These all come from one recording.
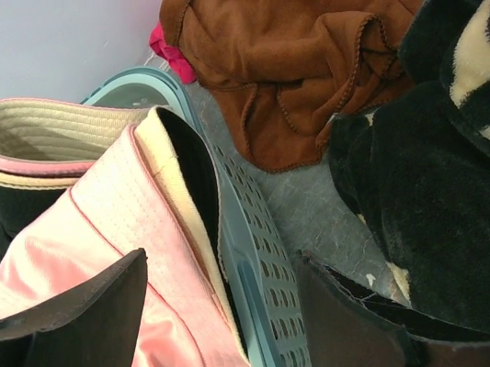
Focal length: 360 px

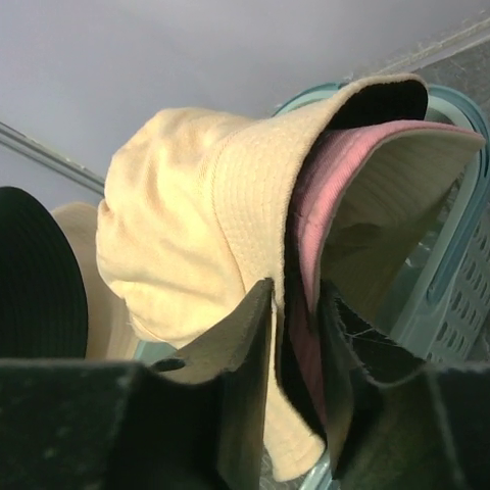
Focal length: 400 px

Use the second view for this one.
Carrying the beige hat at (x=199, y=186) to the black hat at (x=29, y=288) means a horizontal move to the left in the frame.
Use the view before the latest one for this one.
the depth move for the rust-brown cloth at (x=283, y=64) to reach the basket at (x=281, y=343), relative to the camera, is closer
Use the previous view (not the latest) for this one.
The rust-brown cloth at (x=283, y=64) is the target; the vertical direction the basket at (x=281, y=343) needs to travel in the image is up.
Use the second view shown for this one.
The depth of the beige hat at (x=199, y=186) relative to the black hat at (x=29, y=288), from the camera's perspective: closer.
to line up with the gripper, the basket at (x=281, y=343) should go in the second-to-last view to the left.
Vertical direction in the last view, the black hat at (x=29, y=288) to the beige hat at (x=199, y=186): up.
